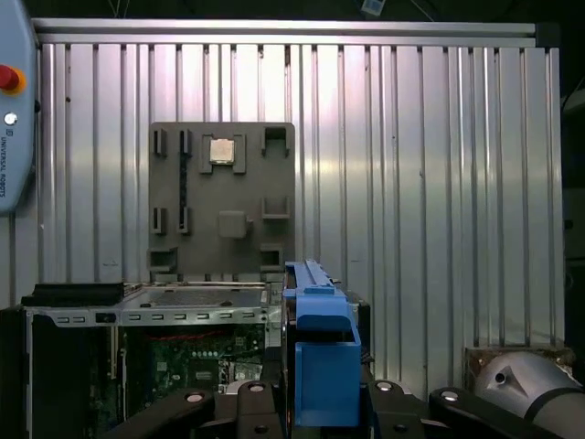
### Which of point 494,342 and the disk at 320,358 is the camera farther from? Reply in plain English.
Point 494,342 is farther.

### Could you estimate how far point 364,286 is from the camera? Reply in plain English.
53.6 centimetres, roughly.

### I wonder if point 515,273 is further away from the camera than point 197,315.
yes

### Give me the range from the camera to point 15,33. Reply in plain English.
Maybe 47.8 centimetres.

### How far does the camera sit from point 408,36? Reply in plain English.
The camera is 54.3 centimetres from point 408,36.

